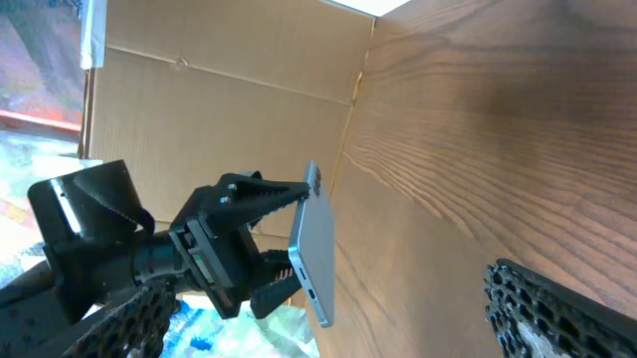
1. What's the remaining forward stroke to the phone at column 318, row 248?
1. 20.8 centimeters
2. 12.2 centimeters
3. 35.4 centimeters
2
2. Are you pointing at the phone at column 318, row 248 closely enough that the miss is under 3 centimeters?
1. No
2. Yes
1
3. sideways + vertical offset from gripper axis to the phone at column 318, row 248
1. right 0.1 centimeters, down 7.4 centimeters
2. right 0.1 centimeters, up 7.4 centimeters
1
